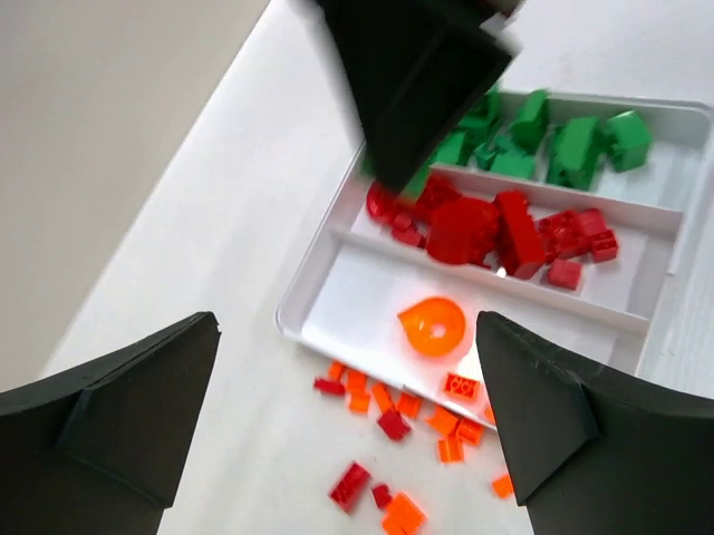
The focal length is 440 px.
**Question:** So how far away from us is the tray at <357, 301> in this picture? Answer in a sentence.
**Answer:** Seen from the camera, the tray at <357, 301> lies at a depth of 39.3 cm.

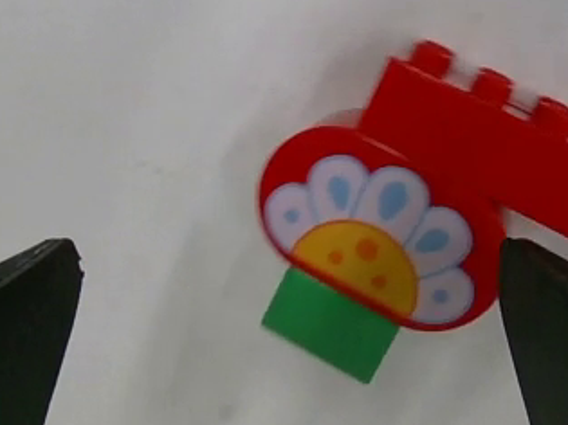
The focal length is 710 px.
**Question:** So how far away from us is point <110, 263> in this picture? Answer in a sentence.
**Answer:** Seen from the camera, point <110, 263> lies at a depth of 23.0 cm.

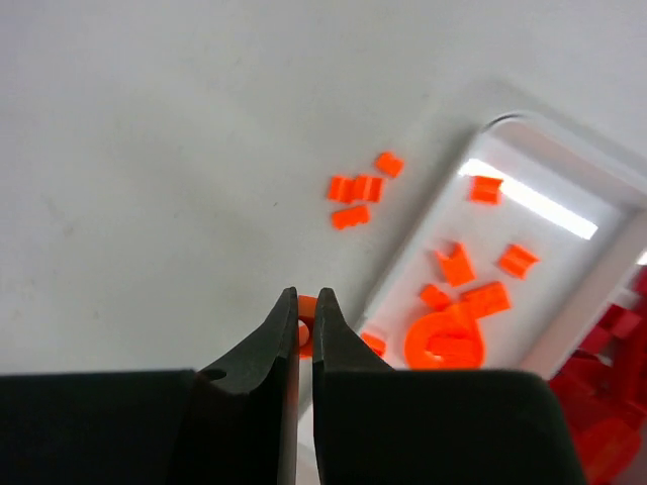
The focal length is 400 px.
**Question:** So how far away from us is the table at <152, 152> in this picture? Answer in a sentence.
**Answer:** Seen from the camera, the table at <152, 152> lies at a depth of 27.0 cm.

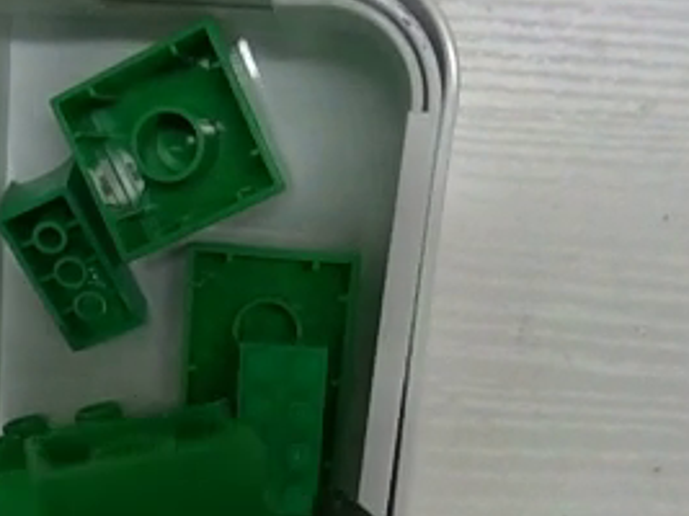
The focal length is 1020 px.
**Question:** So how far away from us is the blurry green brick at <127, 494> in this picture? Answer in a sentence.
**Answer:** Seen from the camera, the blurry green brick at <127, 494> lies at a depth of 16.7 cm.

